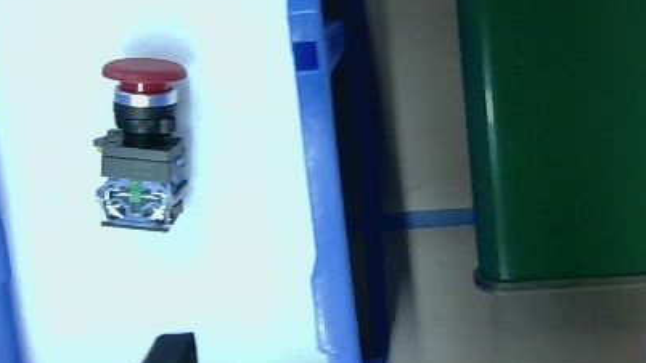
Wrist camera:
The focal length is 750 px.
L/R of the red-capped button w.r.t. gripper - Left
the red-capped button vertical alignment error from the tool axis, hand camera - Up by 3.8 centimeters
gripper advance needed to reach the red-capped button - 19.1 centimeters
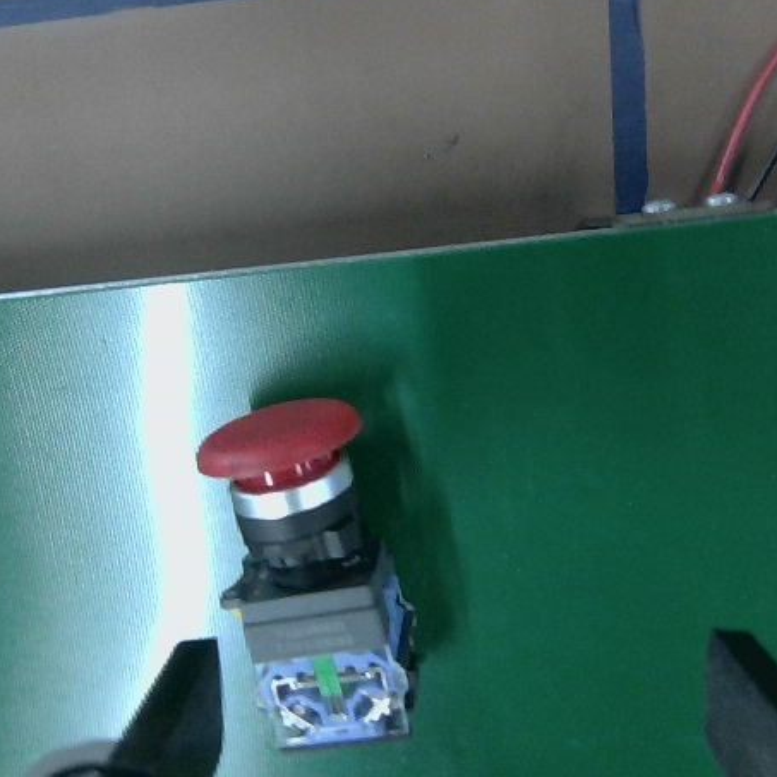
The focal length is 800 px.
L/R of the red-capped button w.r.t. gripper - Left
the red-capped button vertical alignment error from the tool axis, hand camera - Up by 3.8 centimeters
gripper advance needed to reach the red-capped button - 1.7 centimeters
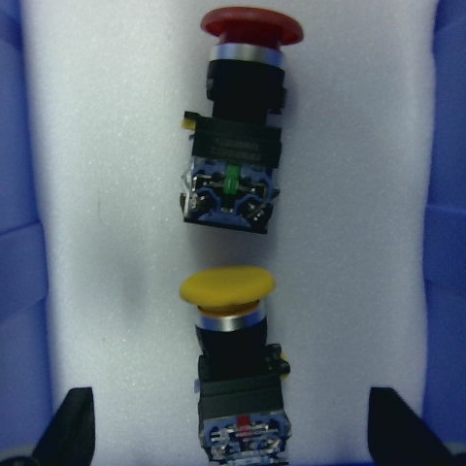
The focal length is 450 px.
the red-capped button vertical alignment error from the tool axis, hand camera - Up by 13.0 centimeters
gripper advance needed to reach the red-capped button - 1.0 centimeters
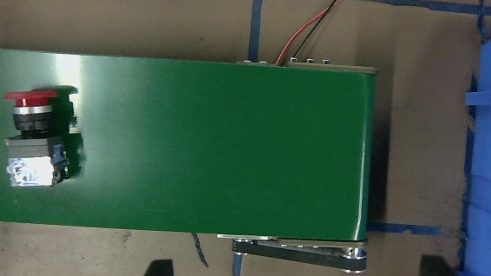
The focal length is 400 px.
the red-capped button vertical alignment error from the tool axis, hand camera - Up by 5.7 centimeters
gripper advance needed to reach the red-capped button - 17.8 centimeters
